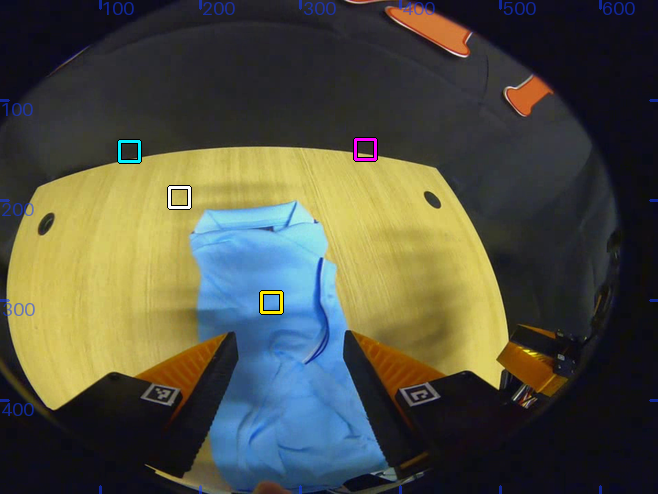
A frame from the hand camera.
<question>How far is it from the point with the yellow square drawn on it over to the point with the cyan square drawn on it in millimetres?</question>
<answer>412 mm</answer>
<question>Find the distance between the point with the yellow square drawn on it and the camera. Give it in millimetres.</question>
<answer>241 mm</answer>
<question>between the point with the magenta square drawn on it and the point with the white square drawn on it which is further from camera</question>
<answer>the point with the magenta square drawn on it</answer>
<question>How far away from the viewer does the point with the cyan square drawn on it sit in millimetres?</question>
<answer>245 mm</answer>
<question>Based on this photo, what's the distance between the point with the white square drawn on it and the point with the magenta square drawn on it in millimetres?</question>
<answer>393 mm</answer>
